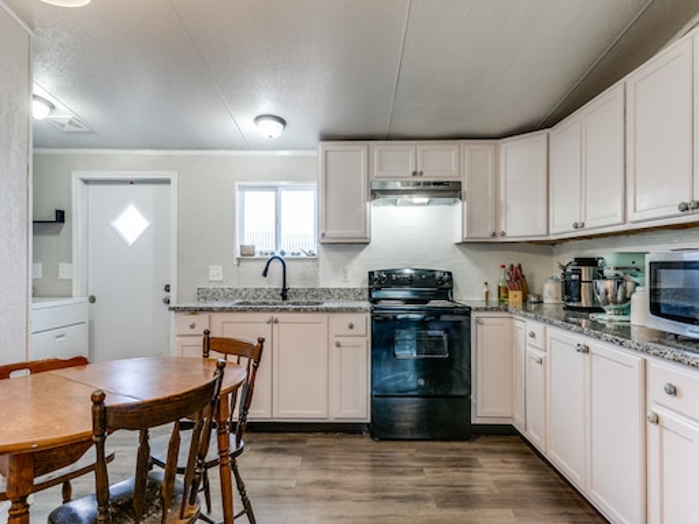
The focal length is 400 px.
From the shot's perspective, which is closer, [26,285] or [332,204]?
[26,285]

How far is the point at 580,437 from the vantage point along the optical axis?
2.01m

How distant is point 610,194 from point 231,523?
2476 millimetres

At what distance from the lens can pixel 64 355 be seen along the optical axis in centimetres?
330

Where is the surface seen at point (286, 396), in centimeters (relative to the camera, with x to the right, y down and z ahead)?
(-47, 100, 295)

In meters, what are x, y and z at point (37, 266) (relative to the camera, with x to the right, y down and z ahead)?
(-2.85, 0.04, 3.62)

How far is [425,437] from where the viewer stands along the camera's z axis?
283cm

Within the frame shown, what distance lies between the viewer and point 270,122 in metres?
2.85

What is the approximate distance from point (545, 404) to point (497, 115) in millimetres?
1971

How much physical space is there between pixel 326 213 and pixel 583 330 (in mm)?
2019

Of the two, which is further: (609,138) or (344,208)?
(344,208)

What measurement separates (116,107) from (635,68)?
3.24 meters

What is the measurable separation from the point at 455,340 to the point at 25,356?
8.29 feet

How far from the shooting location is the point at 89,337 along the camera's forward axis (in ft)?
12.0

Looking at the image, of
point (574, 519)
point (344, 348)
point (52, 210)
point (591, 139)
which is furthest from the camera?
point (52, 210)

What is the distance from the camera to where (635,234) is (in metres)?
2.38

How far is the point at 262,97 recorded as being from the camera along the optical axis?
2.58m

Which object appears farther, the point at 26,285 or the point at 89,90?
the point at 89,90

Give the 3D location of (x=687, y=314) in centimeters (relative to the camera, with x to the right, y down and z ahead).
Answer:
(131, 20, 153)

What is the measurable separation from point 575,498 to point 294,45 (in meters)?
2.80

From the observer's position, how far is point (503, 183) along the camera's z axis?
3.19 m

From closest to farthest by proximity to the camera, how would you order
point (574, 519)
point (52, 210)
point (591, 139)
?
1. point (574, 519)
2. point (591, 139)
3. point (52, 210)

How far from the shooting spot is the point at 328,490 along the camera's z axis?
219 cm
